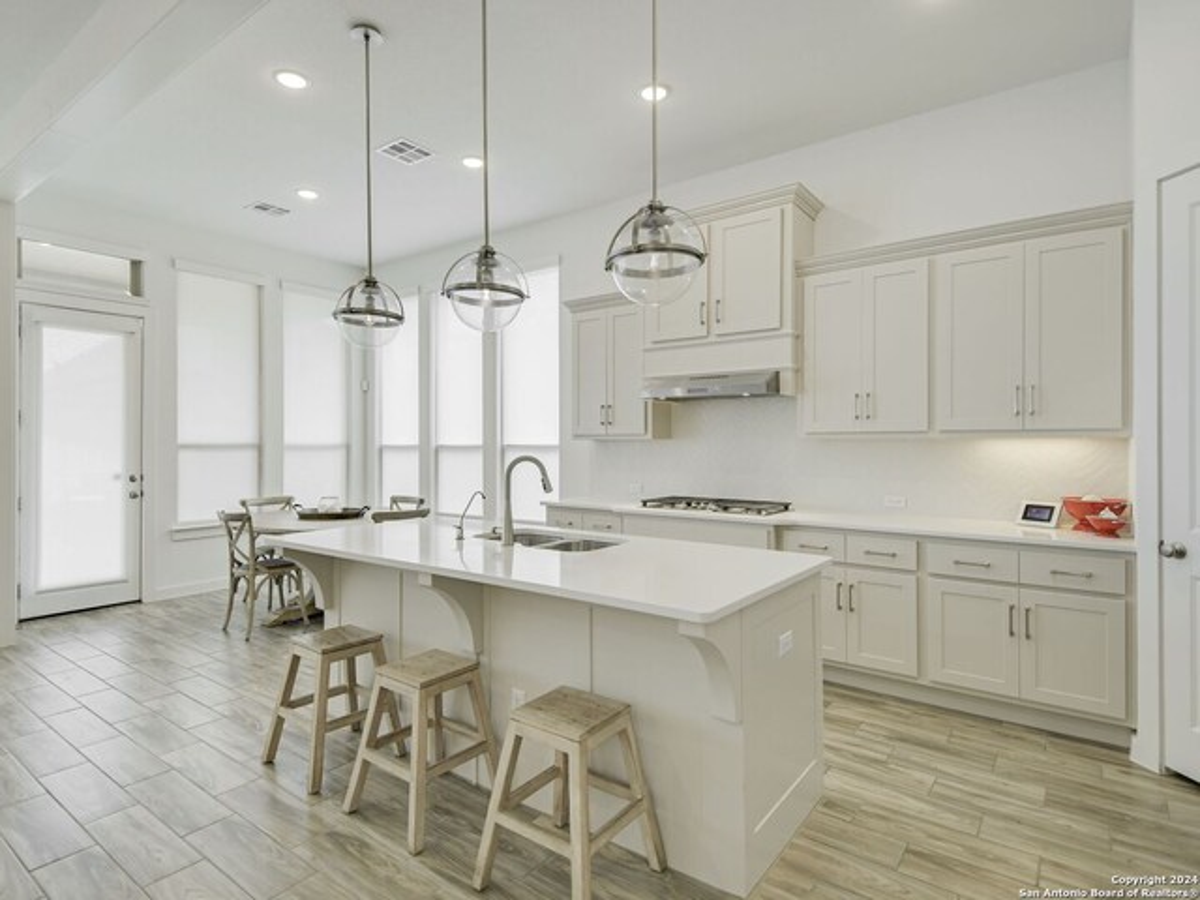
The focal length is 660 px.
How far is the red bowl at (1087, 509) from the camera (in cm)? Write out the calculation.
Opposite edges: (1062, 504), (1107, 504)
Actual span ≈ 22.5 cm
Span in the image = 1107 − 1062 = 45 px
Distance from the camera = focal length × actual span / span in the image = 660 × 22.5 / 45 = 330.0 cm
